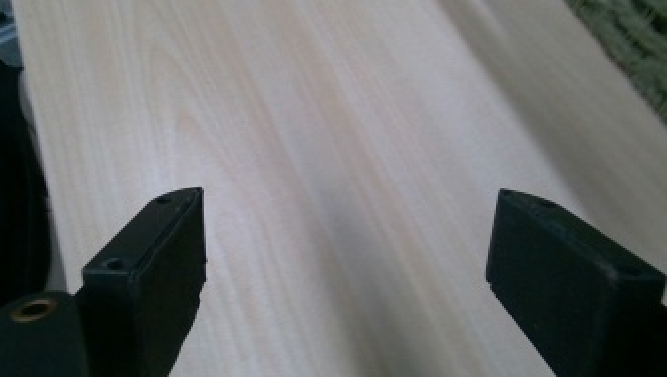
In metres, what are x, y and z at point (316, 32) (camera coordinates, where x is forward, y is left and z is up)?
(0.196, 0.008, 0.071)

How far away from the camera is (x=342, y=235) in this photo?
6.54 inches

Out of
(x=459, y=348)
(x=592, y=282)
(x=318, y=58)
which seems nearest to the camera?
(x=592, y=282)

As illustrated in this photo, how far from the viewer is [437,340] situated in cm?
15.1

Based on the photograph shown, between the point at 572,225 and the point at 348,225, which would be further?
the point at 348,225

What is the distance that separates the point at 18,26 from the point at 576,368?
282mm

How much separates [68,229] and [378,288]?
0.14 metres

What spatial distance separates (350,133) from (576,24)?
0.10 metres

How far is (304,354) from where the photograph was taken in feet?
0.51

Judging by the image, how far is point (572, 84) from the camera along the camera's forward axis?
0.17m

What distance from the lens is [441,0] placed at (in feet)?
0.63

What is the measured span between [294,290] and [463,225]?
0.07 metres

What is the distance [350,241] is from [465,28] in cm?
10.3

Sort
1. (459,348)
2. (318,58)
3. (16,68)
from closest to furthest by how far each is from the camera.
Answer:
(459,348) → (318,58) → (16,68)

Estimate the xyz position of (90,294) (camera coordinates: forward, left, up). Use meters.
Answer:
(0.065, 0.038, -0.017)

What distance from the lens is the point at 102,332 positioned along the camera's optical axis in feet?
0.22

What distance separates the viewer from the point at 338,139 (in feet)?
0.58

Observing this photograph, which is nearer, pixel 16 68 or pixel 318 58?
pixel 318 58

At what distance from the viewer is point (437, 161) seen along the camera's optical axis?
17.0 centimetres

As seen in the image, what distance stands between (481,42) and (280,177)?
0.10 meters

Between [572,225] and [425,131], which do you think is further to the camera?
[425,131]

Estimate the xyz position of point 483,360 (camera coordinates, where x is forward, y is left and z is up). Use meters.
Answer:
(0.148, -0.050, -0.057)

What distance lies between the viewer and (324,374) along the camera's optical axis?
0.15 m
